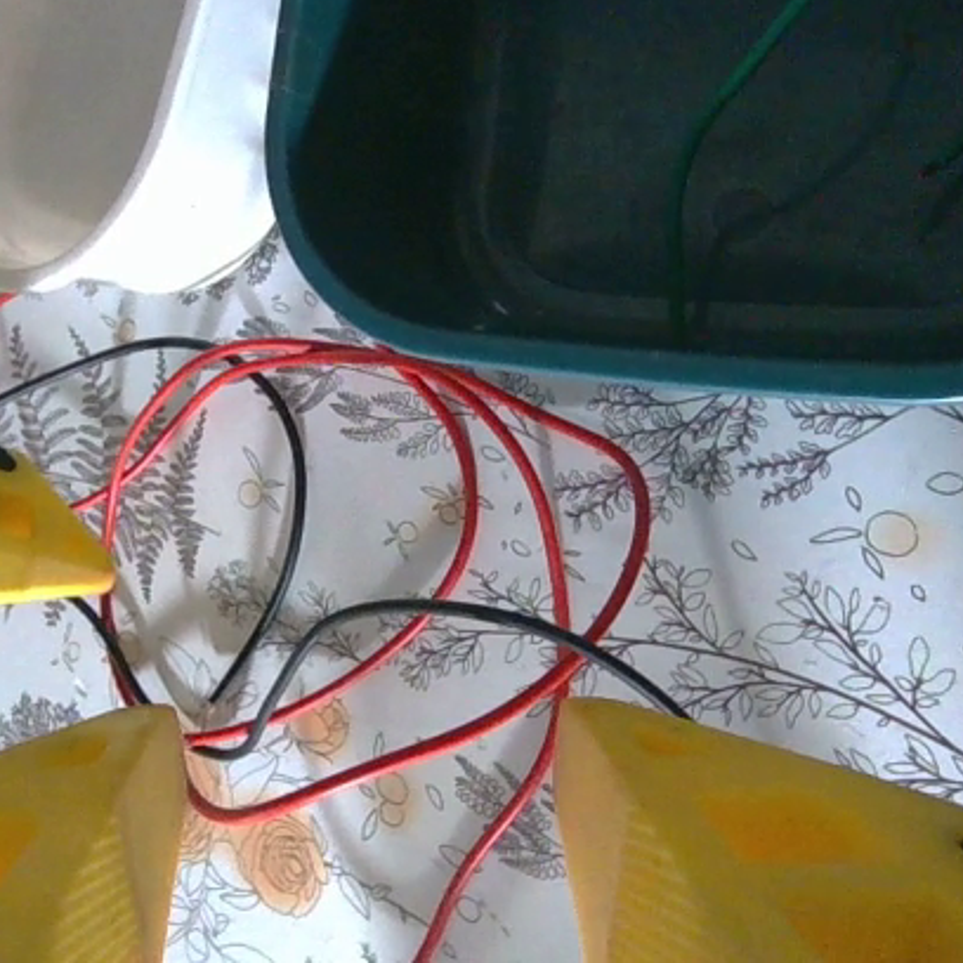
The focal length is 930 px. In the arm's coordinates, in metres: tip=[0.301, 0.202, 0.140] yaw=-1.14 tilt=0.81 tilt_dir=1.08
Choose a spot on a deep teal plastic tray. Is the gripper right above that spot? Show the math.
Deep teal plastic tray: at (485, 102)
Spot straight below the gripper: (678, 640)
Error right in the picture: about -0.035 m
Error up in the picture: about 0.130 m
Picture right, in the arm's axes = (cos(yaw), sin(yaw)) = (cos(-1.14), sin(-1.14)) = (0.418, -0.909)
Picture up, in the arm's axes = (-sin(yaw), cos(yaw)) = (0.909, 0.418)
Move = error right * picture right + error up * picture up = -0.035 * (0.418, -0.909) + 0.130 * (0.909, 0.418) = (0.104, 0.086) m
New position = tip + move = (0.301, 0.202) + (0.104, 0.086) = (0.405, 0.288) m
Length of the move = sqrt(0.104^2 + 0.086^2) = 0.135 m
Lined up (within 0.02 m)? 0.135 >= 0.02, so no
